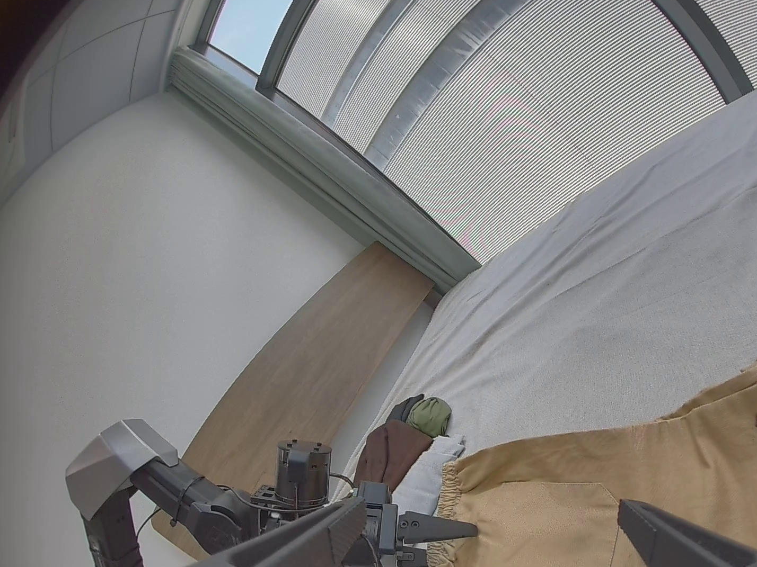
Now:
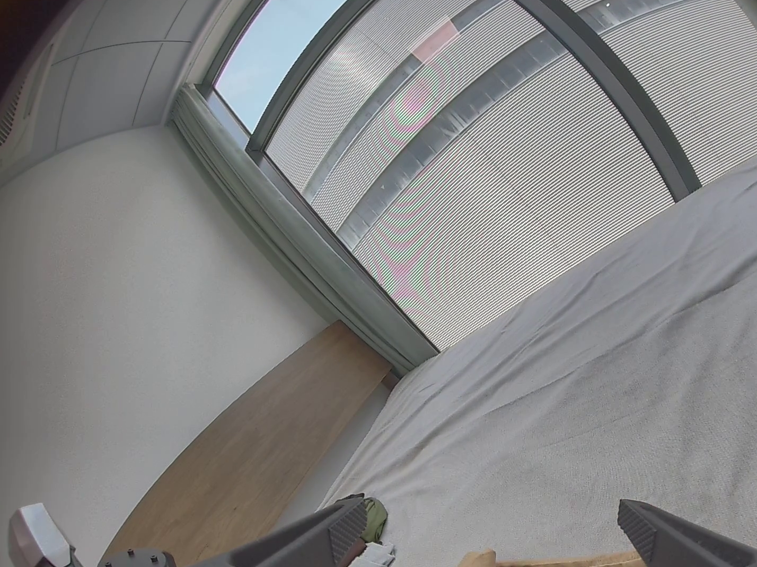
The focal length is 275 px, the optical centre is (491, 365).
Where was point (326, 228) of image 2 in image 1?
[352, 150]
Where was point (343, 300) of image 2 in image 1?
[379, 220]
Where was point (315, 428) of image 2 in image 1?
[363, 346]
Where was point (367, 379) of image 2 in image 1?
[410, 298]
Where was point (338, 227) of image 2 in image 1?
[364, 150]
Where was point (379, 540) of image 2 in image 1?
[446, 434]
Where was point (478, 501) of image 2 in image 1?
[557, 376]
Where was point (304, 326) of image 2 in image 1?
[341, 250]
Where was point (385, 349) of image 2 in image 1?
[427, 266]
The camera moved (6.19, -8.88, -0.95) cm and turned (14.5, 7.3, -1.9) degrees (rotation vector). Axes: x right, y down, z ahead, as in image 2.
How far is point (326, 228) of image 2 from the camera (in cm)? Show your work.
In image 1: (352, 150)
Lens distortion: too large to triangulate
Depth by eye ≈ 120.3 cm
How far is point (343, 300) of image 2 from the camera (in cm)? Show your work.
In image 1: (379, 220)
Lens distortion: too large to triangulate
Depth by eye ≈ 124.5 cm
